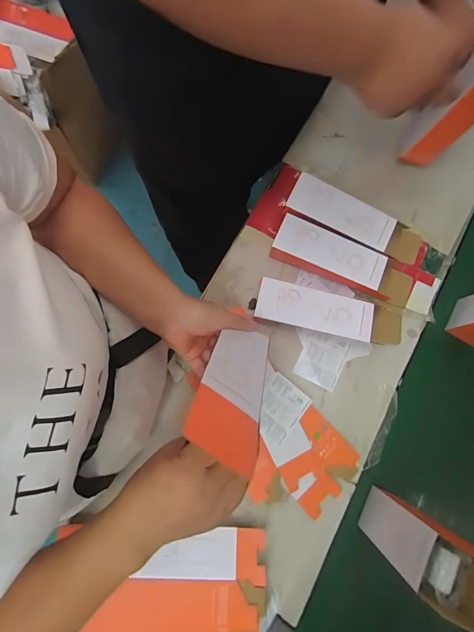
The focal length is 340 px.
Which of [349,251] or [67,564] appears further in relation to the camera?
[349,251]

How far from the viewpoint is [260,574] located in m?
0.47

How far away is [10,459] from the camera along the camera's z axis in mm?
197

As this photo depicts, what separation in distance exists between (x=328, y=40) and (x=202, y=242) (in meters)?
0.45

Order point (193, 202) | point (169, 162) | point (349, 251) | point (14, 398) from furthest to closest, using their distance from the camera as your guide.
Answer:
point (193, 202)
point (169, 162)
point (349, 251)
point (14, 398)

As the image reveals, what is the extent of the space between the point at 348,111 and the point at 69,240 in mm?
560

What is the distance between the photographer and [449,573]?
35.2cm

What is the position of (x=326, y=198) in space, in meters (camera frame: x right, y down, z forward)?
(0.143, -0.188, 0.539)

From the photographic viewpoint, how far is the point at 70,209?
1.101 feet

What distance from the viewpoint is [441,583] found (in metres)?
0.35

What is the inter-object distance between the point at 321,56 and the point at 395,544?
0.54m

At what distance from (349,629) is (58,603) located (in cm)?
70.8

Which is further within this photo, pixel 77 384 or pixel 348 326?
pixel 348 326

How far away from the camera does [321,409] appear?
53.6cm

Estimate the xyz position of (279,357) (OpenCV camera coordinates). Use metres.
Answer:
(0.068, 0.066, 0.546)

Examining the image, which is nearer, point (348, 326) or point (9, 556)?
point (9, 556)

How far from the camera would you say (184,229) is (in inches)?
27.76

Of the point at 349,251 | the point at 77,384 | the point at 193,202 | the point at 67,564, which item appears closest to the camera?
the point at 77,384

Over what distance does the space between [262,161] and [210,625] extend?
0.70m

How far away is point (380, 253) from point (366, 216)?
63 millimetres

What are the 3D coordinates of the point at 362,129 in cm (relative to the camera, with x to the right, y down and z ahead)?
(23.1, -34.4, 61.8)

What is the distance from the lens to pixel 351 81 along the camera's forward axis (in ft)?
1.17

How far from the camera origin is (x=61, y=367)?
210 millimetres
